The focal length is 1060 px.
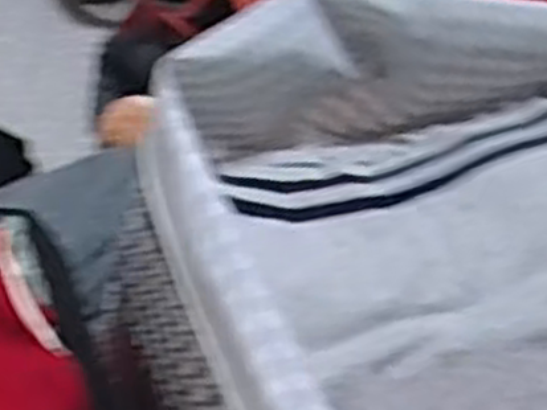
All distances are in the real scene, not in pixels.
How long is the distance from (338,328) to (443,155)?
18.0 cm

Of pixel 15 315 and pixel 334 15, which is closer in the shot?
pixel 15 315

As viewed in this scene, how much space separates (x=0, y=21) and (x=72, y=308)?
0.87 metres

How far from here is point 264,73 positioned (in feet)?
2.49

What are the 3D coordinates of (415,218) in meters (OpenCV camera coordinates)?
(0.101, 0.009, 0.794)

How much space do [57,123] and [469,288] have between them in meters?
0.79

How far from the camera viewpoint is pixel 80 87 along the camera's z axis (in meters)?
1.46

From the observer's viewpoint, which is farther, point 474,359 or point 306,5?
point 306,5

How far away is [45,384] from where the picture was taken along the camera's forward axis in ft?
1.82

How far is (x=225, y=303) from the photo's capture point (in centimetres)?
57.1

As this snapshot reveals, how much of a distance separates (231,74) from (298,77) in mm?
91

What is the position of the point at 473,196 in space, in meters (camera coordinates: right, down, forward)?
(0.144, -0.007, 0.806)

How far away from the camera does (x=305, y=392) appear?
0.54 meters

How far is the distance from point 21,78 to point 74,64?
8.2cm

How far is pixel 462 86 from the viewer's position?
86.0 cm

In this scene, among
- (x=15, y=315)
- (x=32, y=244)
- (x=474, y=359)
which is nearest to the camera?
(x=15, y=315)

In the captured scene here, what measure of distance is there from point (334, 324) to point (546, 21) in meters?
0.28

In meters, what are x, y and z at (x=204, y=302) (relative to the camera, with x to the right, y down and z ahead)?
(-0.039, 0.054, 0.598)

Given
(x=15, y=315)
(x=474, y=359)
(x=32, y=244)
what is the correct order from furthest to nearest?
(x=32, y=244), (x=474, y=359), (x=15, y=315)

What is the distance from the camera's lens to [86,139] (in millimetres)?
1401

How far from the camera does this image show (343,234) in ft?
2.56

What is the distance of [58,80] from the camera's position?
145.9cm
